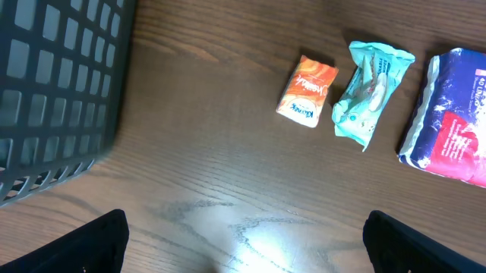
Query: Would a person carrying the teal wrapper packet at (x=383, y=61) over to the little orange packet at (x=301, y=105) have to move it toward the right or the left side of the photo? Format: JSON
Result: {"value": "left"}
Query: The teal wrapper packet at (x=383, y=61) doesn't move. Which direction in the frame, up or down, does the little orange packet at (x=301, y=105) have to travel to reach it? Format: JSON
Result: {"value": "up"}
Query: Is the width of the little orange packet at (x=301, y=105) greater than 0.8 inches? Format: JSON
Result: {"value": true}
